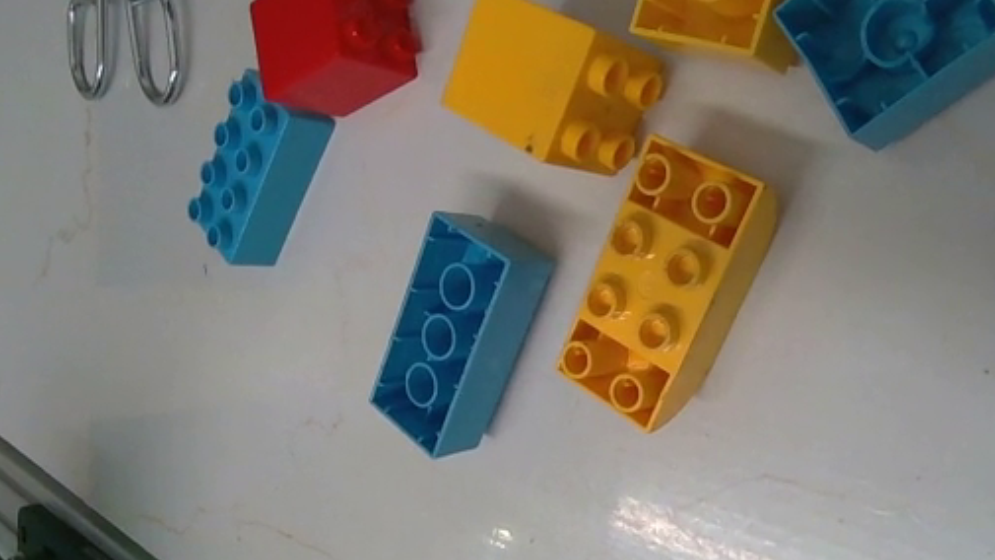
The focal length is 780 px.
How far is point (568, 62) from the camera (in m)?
0.18
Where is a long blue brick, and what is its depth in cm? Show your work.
Location: (268, 144)
Opposite edges: (215, 156), (304, 194)
Apparent size = sqrt((304 - 215)**2 + (194 - 156)**2) = 97 px
Real size ~ 3.6 cm
Depth = focal length * real size / apparent size = 780 * 3.6 / 97 = 28.9 cm
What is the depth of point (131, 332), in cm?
37.5
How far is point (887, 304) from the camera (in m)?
0.17
